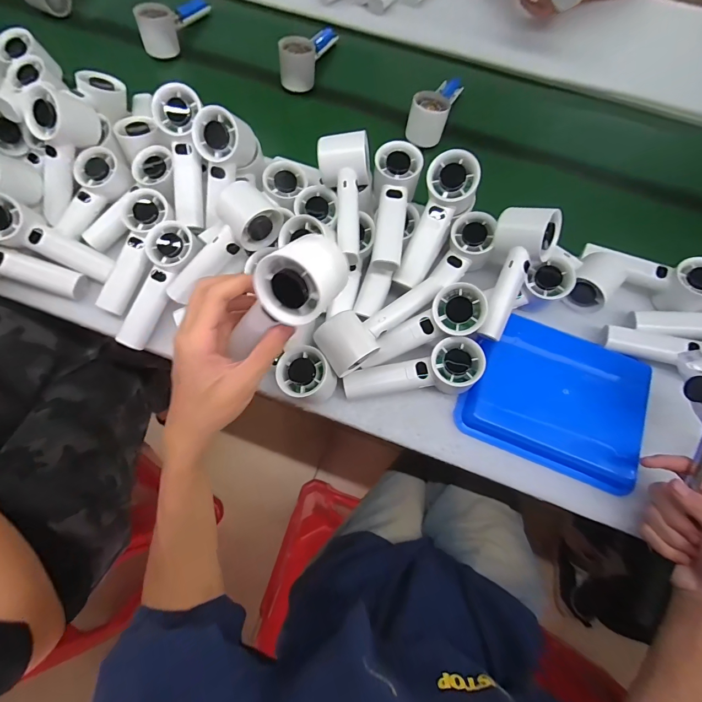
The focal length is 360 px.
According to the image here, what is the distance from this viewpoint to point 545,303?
0.482 meters

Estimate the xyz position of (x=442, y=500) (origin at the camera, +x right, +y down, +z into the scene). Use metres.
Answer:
(0.135, 0.220, 0.533)

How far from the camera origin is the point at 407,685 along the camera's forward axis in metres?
0.323

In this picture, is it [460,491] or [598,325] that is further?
[460,491]

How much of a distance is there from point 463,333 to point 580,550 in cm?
99.4

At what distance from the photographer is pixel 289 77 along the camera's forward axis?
598mm

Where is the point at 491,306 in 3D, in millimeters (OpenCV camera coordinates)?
(162, -52, 417)

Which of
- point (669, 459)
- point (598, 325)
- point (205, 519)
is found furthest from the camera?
point (598, 325)

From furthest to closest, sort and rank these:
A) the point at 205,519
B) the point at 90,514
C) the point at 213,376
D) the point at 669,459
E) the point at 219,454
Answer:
the point at 219,454 → the point at 90,514 → the point at 669,459 → the point at 205,519 → the point at 213,376

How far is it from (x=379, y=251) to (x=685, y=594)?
475mm

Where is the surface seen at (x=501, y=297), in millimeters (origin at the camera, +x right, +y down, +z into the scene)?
(173, -61, 414)

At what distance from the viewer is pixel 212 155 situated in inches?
16.85

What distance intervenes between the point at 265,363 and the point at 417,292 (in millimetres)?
199

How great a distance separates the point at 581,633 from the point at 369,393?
1.080m

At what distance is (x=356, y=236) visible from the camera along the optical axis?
1.340 ft

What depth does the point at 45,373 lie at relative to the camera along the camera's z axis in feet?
1.882

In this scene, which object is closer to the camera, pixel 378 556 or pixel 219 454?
pixel 378 556

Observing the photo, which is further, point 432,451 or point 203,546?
point 432,451

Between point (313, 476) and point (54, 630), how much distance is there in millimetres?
760

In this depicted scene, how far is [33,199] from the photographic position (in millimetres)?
468

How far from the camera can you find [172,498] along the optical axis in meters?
0.307

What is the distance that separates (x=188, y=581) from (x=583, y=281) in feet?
1.716

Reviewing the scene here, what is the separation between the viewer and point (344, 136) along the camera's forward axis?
0.408 m
